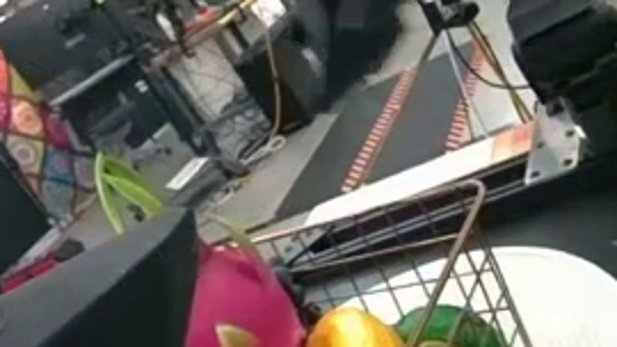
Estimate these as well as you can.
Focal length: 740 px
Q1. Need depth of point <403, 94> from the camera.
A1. ~3787 millimeters

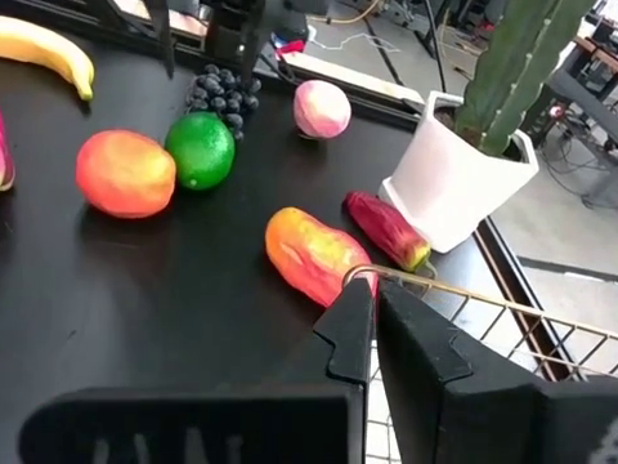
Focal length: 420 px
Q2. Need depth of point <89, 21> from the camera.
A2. ~572 millimeters

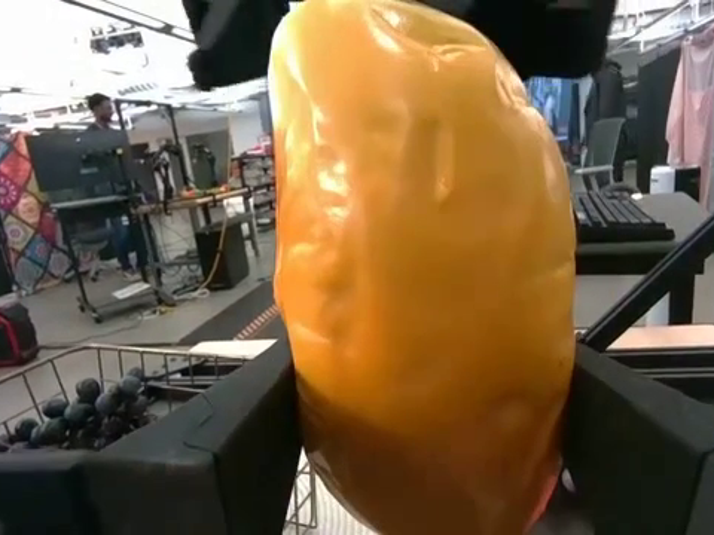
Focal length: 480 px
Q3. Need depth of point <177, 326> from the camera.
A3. ~3390 millimeters

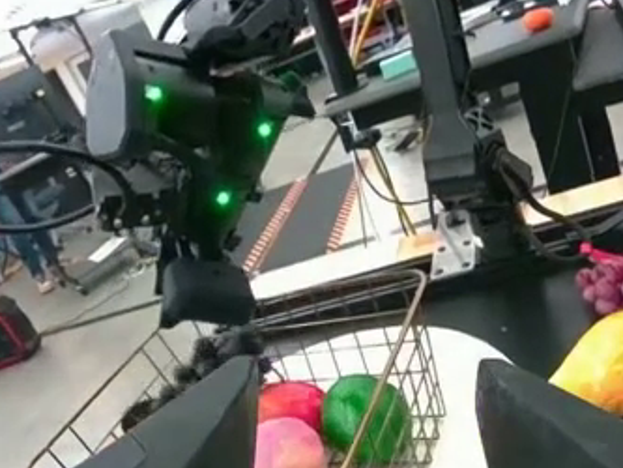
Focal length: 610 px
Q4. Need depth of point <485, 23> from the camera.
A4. ~1168 millimeters

